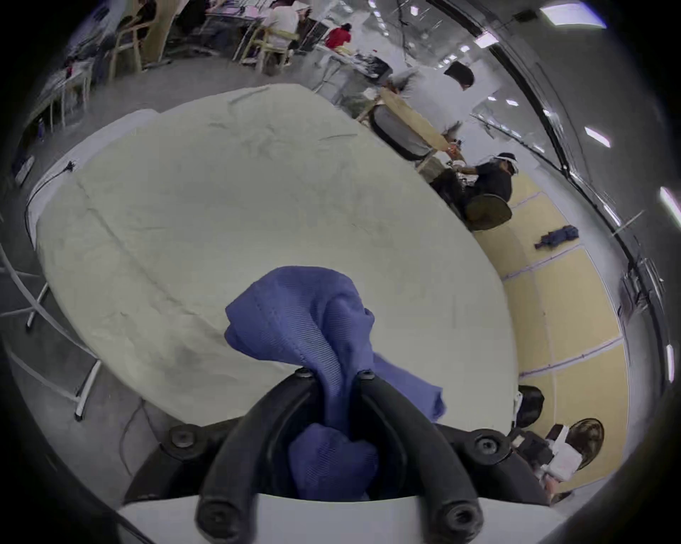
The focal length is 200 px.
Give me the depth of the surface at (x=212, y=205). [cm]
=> 28.4 cm
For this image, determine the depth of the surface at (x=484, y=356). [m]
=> 0.608 m
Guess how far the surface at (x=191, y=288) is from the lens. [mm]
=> 226 mm
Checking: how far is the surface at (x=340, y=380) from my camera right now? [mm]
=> 94 mm
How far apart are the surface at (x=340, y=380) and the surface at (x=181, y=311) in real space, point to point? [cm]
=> 23.7 cm
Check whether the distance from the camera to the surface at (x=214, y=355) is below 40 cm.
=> yes
